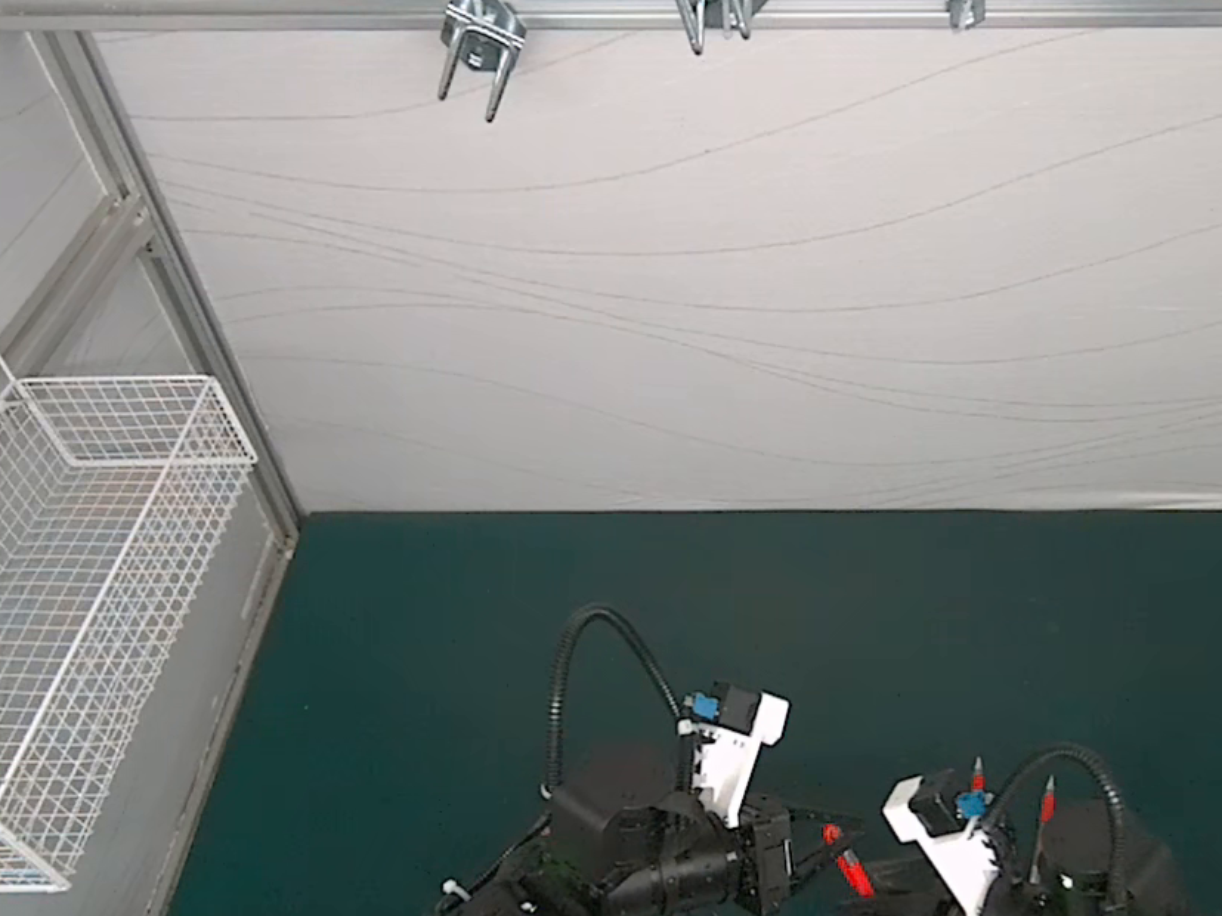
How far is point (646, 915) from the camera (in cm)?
68.0
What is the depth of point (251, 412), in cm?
113.5
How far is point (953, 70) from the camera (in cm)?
88.5
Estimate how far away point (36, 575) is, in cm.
75.5
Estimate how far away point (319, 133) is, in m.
0.92
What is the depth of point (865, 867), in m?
0.77
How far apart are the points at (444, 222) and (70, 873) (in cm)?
64.2
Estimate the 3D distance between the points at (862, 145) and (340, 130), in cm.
44.7
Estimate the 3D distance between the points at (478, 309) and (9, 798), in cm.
64.8
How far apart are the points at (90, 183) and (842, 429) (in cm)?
72.8
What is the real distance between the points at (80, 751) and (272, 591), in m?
0.63
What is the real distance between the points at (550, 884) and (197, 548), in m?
0.35
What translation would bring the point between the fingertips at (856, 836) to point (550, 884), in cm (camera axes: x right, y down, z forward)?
-19.4, 0.5, -11.2
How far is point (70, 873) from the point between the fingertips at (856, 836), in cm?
48.1
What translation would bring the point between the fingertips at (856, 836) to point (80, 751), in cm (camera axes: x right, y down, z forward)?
-45.4, -7.9, -14.9
